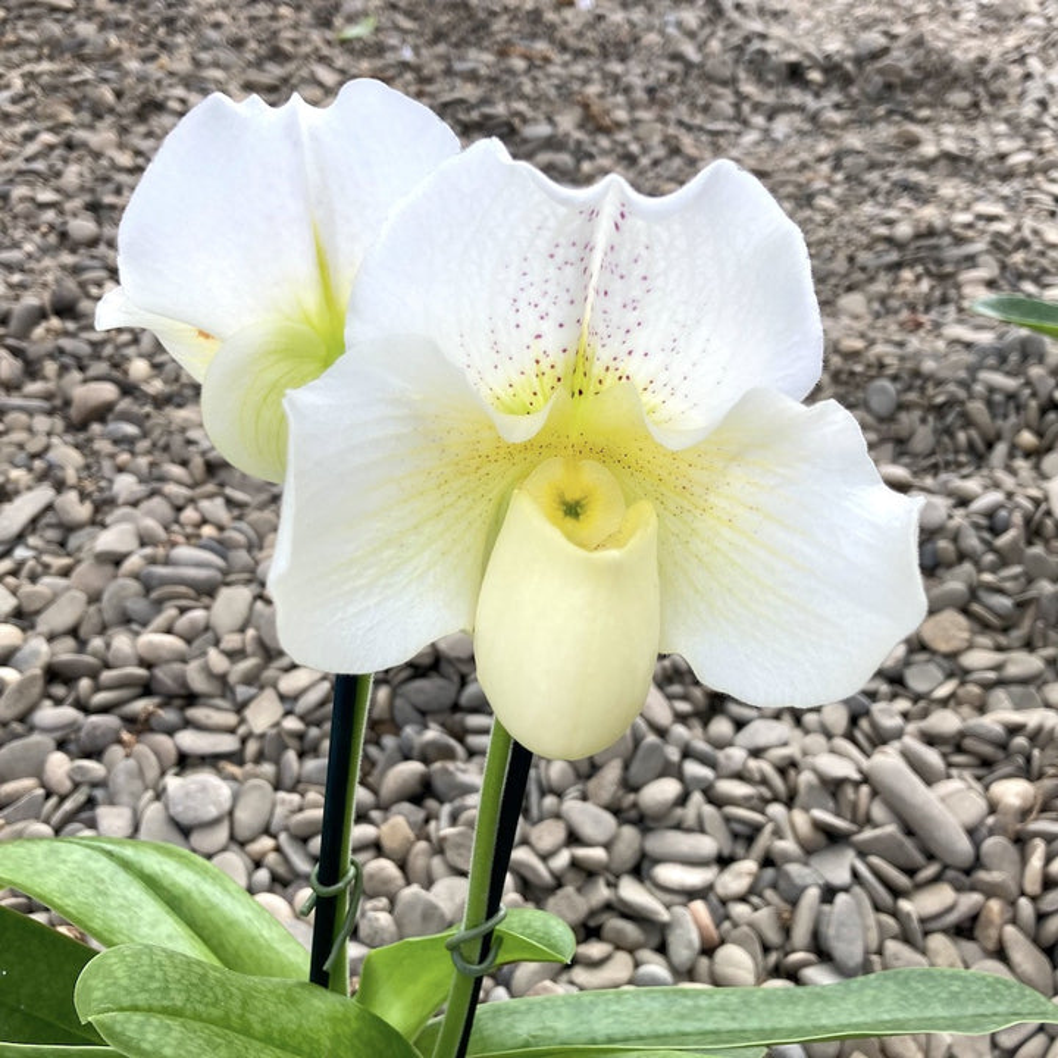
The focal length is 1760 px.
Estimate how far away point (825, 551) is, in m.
0.269
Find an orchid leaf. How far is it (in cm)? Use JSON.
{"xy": [438, 970], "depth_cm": 38.4}
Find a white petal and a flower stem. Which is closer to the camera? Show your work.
White petal: at (598, 288), depth ≈ 26.6 cm
Flower stem: at (338, 828), depth ≈ 33.9 cm
Comparison: 26.6 < 33.9
Answer: white petal
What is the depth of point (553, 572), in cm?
26.9
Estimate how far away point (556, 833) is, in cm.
52.0
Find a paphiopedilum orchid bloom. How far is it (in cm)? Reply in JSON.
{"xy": [588, 456], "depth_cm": 28.1}
